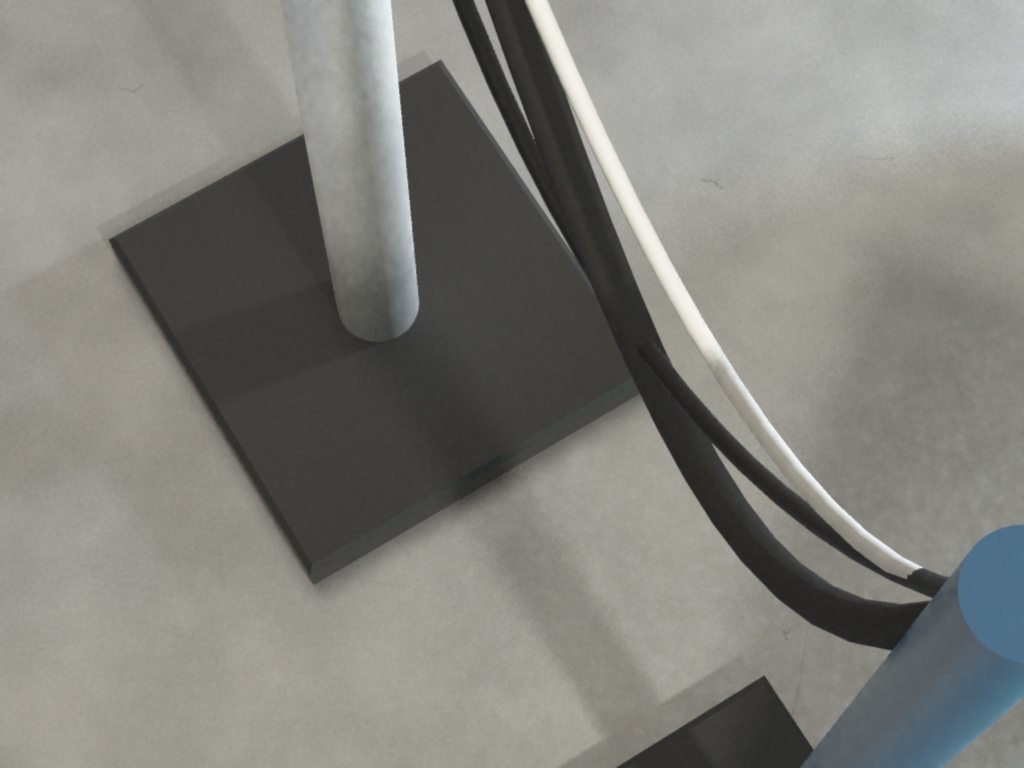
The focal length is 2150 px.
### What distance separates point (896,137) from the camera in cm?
Approx. 67.0 cm.

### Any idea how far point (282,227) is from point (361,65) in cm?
Approx. 17.5 cm.

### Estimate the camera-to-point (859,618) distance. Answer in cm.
Approx. 34.1 cm.

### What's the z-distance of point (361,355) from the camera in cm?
Approx. 62.9 cm.

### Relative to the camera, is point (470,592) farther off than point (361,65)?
Yes.

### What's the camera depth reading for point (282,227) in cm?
Approx. 64.2 cm.

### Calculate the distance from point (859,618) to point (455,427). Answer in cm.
Approx. 29.1 cm.

